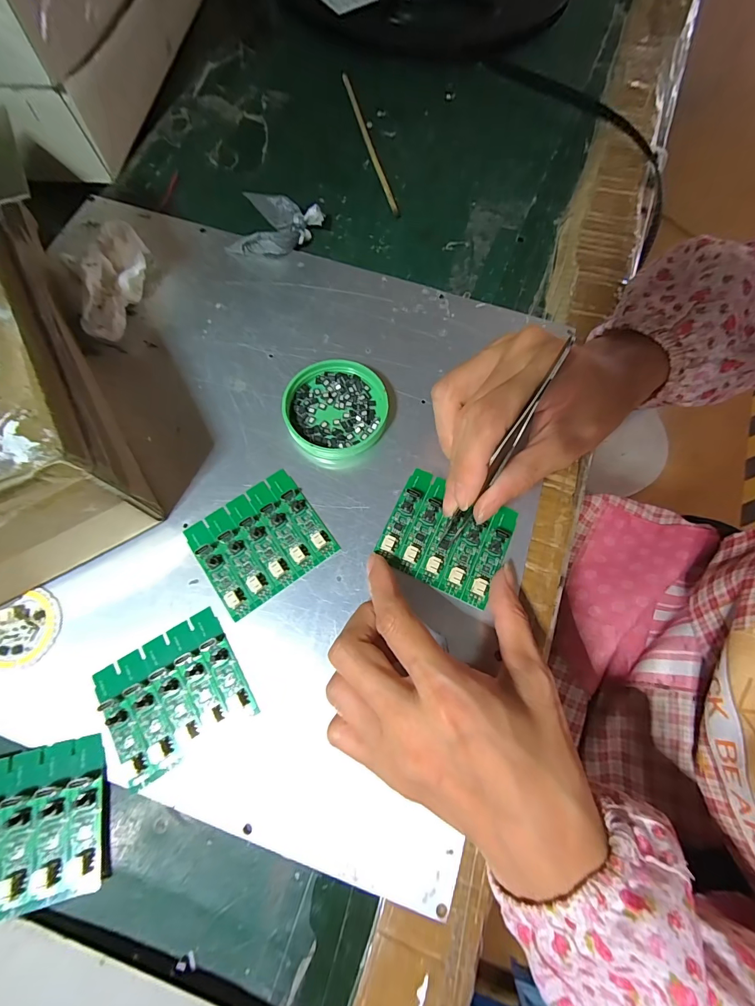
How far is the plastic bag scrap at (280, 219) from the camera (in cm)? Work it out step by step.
Endpoints: (227, 249), (324, 214)
True size ≈ 7.9 cm
Size in the image = √((324 − 227)² + (249 − 214)²) = 103 px
Focal length ≈ 390 px
Distance = focal length × true size ÷ size in the image = 390 × 7.9 ÷ 103 = 29.9 cm
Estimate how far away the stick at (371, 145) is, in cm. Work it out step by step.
Endpoints: (342, 73), (397, 217)
True size ≈ 13.5 cm
Size in the image = √((397 − 342)² + (217 − 73)²) = 154 px
Distance = focal length × true size ÷ size in the image = 390 × 13.5 ÷ 154 = 34.2 cm
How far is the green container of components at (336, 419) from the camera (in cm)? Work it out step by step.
Endpoints: (282, 412), (389, 412)
True size ≈ 6.8 cm
Size in the image = 389 − 282 = 107 px
Distance = focal length × true size ÷ size in the image = 390 × 6.8 ÷ 107 = 24.8 cm
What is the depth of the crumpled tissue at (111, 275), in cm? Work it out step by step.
Endpoints: (108, 220), (107, 343)
True size ≈ 8.3 cm
Size in the image = √((108 − 107)² + (343 − 220)²) = 123 px
Distance = focal length × true size ÷ size in the image = 390 × 8.3 ÷ 123 = 26.3 cm
